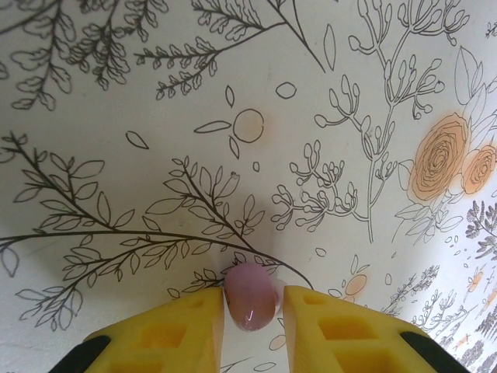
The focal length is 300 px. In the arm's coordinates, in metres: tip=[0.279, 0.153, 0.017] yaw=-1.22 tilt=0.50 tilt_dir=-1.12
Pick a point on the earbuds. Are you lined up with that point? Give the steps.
Earbuds: pixel (250, 297)
Going straight down, the gripper lands at: (254, 301)
Gap right in the picture: about -0.003 m
Gap up in the picture: about 0.005 m
Picture right, in the arm's axes = (cos(yaw), sin(yaw)) = (cos(-1.22), sin(-1.22)) = (0.344, -0.939)
Picture up, in the arm's axes = (-sin(yaw), cos(yaw)) = (0.939, 0.344)
Move = gap right * picture right + gap up * picture up = -0.003 * (0.344, -0.939) + 0.005 * (0.939, 0.344) = (0.004, 0.005) m
New position = tip + move = (0.279, 0.153) + (0.004, 0.005) = (0.283, 0.158) m
Length of the move = sqrt(0.004^2 + 0.005^2) = 0.006 m
Lined up (within 0.02 m)? 0.006 < 0.02, so yes
